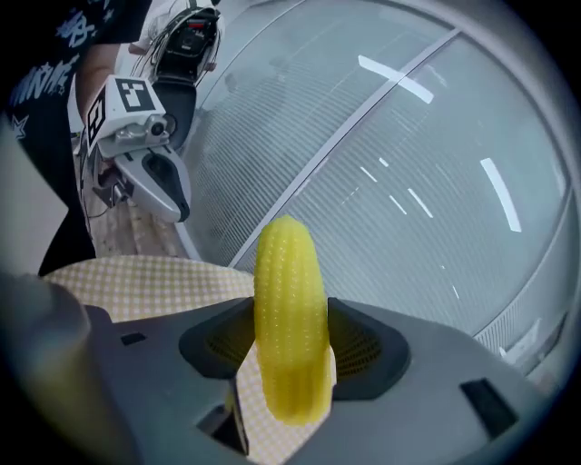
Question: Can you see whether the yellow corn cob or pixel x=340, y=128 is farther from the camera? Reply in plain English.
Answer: Probably pixel x=340, y=128.

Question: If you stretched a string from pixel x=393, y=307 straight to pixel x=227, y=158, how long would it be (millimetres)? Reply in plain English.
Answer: My estimate is 1077 millimeters.

